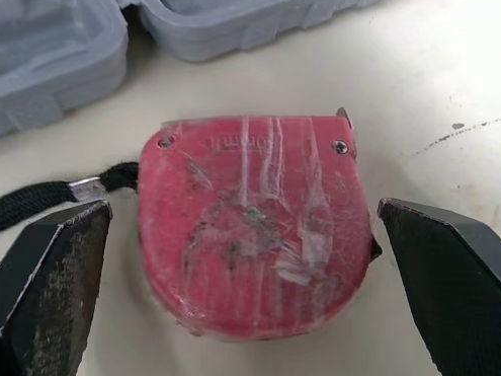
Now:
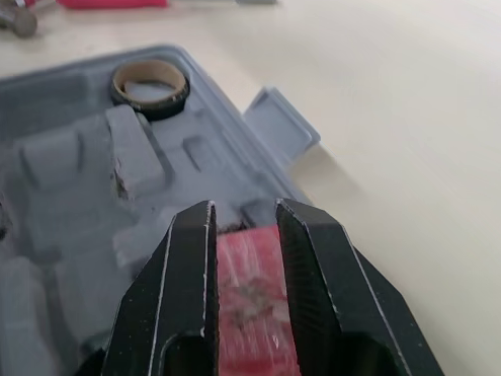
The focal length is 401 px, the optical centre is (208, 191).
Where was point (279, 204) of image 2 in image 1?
on the gripper
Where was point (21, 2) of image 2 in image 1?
out of view
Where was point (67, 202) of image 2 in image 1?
out of view
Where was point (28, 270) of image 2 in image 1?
out of view
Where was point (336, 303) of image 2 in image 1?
on the gripper
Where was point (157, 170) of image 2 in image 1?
out of view
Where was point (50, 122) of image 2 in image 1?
out of view
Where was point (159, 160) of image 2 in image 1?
out of view
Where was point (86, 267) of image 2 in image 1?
out of view
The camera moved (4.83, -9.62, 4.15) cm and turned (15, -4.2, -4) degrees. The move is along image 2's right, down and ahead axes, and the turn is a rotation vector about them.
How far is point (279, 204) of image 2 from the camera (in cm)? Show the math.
Same point in image 1: it moves with the camera, so can't triangulate
Estimated depth ≈ 9.1 cm
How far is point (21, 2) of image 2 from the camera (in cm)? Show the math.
Same point in image 1: out of view, so can't triangulate
Estimated depth ≈ 28.2 cm
